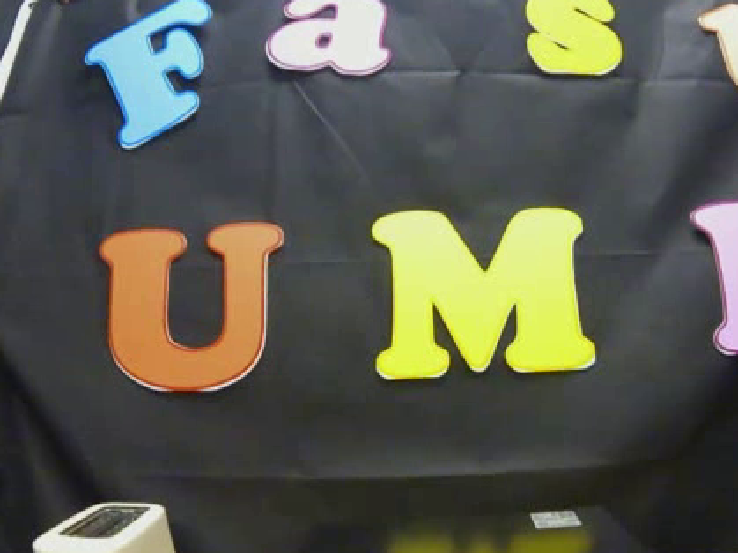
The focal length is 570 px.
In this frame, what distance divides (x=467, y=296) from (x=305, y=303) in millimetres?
243

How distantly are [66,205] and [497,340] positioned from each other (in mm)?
764

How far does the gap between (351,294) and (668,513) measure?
0.627 metres

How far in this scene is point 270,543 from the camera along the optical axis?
2.431ft

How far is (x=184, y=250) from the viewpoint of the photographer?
87.1 centimetres

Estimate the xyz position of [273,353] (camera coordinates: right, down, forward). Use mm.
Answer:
(-143, 127, 823)

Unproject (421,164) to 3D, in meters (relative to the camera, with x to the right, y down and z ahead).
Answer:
(0.083, -0.207, 0.894)

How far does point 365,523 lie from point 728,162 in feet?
2.845

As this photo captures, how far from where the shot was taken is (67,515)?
774 millimetres

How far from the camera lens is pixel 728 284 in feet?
2.519

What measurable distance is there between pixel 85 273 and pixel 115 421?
0.909ft

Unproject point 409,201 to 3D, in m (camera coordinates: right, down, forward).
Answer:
(0.063, -0.136, 0.884)

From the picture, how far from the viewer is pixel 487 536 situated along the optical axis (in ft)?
1.518

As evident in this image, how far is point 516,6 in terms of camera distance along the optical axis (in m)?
0.924

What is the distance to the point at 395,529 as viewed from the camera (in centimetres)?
50.6

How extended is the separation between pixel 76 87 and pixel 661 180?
106.9cm

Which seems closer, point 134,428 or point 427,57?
point 134,428

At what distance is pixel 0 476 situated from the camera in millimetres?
755

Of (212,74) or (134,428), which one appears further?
(212,74)

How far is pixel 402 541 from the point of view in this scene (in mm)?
467
